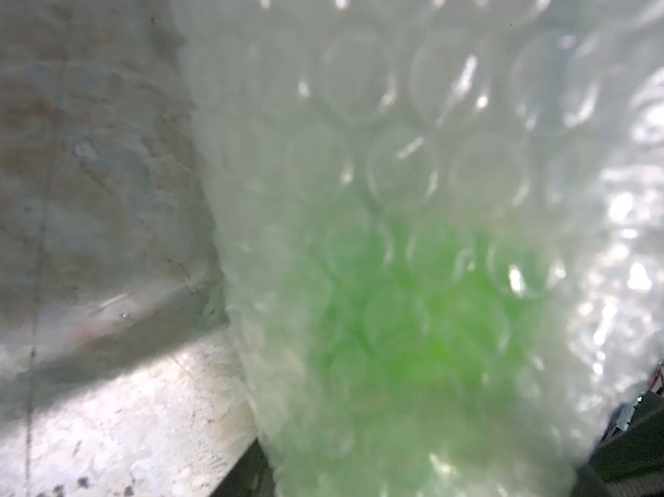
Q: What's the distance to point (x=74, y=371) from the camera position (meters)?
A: 0.108 meters
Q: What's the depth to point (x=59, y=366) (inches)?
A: 4.2 inches
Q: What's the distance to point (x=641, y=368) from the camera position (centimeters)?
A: 6.9 centimeters
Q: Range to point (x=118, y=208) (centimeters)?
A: 10.1 centimeters
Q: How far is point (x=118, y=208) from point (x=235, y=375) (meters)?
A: 0.057 meters
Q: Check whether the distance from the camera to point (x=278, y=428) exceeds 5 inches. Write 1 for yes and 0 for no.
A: 0
